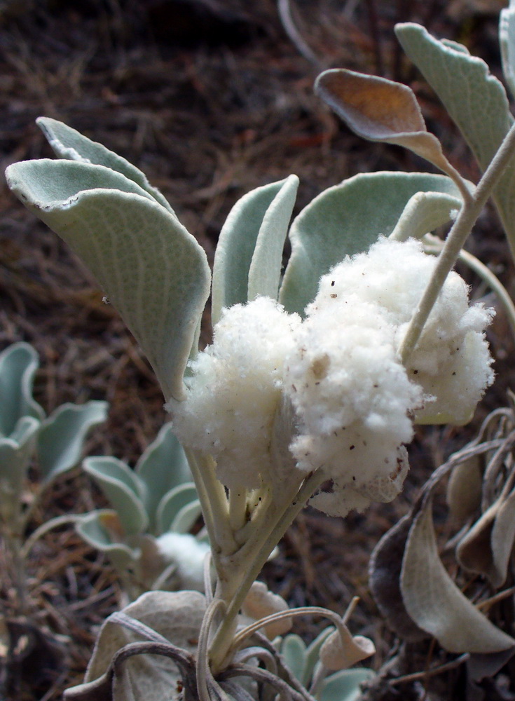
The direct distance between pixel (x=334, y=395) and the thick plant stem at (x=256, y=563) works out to 0.05m.
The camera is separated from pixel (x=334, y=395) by 0.17m.
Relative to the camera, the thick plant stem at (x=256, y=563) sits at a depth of 0.20m.
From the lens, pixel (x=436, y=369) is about 0.18m away.
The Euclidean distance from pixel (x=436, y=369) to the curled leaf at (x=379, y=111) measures 0.05m.
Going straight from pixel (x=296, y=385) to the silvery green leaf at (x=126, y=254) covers 0.04m.
